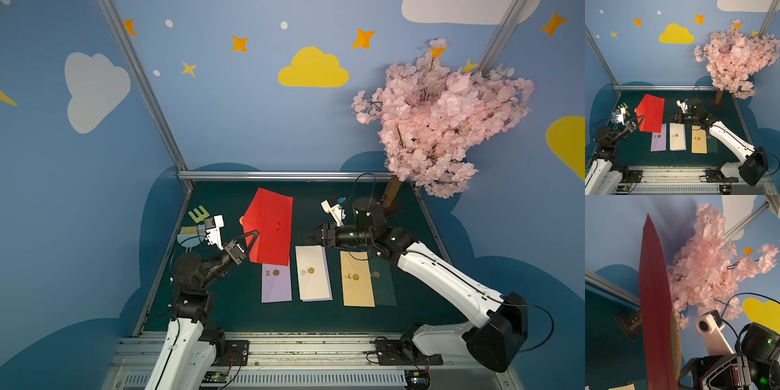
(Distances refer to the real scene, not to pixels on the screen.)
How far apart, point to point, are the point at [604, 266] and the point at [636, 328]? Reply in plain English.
It comes to 314mm.
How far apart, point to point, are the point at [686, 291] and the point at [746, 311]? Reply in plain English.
It comes to 341mm.
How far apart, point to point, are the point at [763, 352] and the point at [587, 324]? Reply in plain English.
It comes to 516mm.
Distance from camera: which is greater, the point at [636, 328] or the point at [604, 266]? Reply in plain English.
It would be the point at [636, 328].
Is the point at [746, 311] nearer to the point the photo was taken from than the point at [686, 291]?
Nope.
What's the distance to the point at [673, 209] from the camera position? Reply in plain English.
It's about 628mm away.
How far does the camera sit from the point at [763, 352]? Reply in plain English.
About 304mm from the camera.
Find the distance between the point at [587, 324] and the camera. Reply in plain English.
Looks like 508mm.
